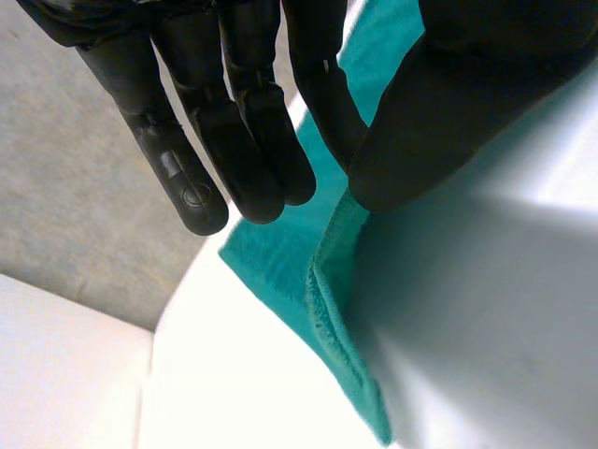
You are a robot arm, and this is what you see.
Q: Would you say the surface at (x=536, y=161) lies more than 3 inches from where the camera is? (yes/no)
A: Yes
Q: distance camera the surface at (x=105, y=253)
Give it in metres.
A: The depth is 0.607 metres.
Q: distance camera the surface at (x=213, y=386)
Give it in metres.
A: Somewhere near 0.324 metres.
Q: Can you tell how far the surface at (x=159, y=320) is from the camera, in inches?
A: About 25.8 inches.
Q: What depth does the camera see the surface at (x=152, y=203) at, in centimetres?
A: Depth: 61.3 centimetres.
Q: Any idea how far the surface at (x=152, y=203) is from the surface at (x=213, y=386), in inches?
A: It's about 15.0 inches.
